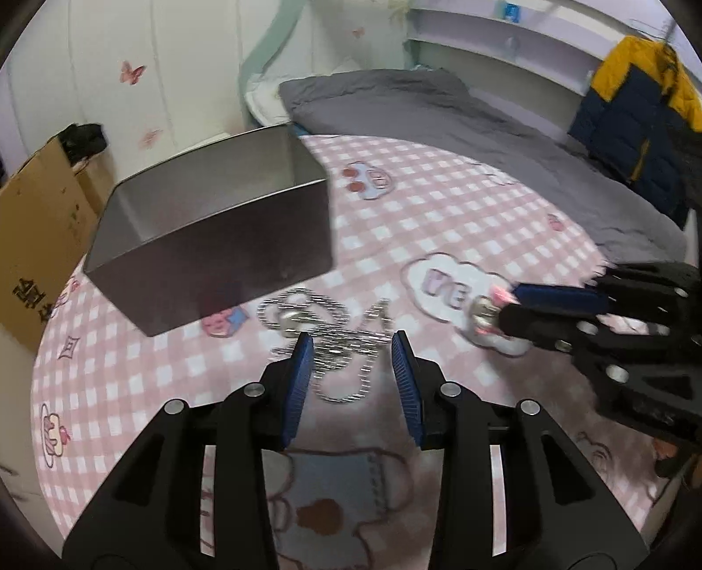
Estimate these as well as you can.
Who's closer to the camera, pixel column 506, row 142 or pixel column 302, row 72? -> pixel column 506, row 142
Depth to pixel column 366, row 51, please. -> Its depth is about 1165 millimetres.
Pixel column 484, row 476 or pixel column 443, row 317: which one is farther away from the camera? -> It's pixel column 443, row 317.
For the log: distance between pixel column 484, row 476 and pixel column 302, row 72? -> About 1570 millimetres apart.
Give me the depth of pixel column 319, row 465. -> 104 millimetres, roughly.
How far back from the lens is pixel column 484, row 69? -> It's 1042 millimetres away.
